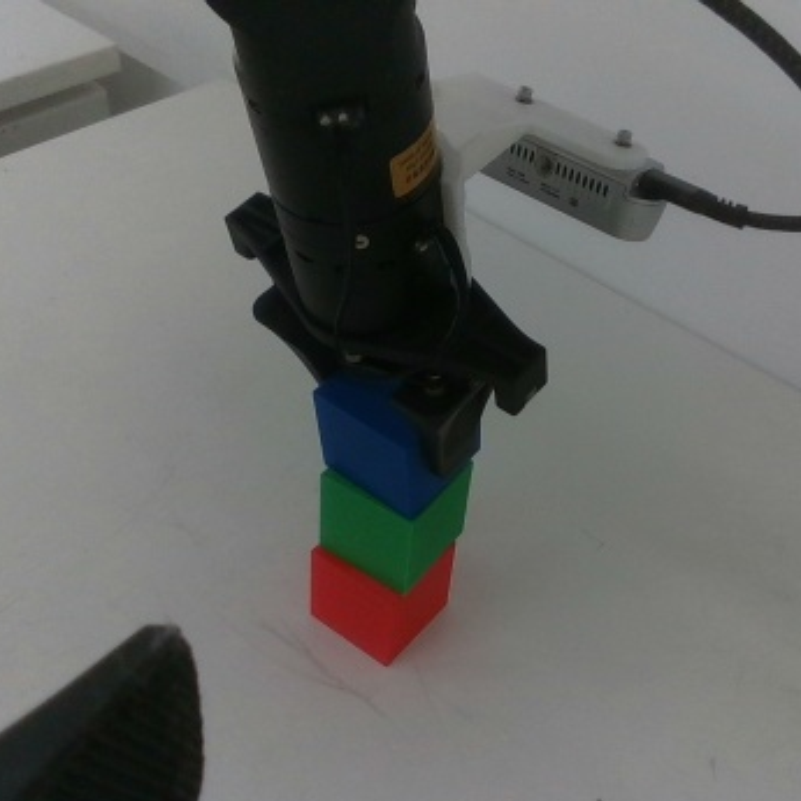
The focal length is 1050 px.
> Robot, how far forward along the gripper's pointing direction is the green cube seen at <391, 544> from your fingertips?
11.9 inches
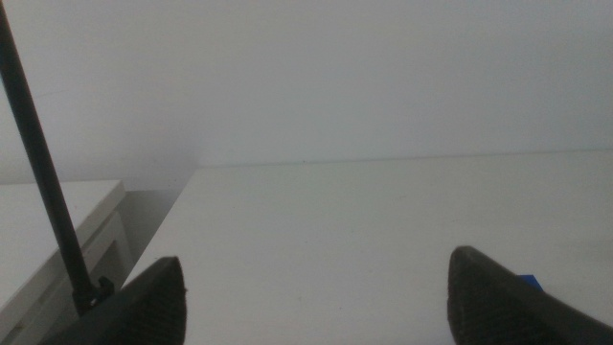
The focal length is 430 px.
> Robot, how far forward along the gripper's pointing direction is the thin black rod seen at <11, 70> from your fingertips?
11.4 inches
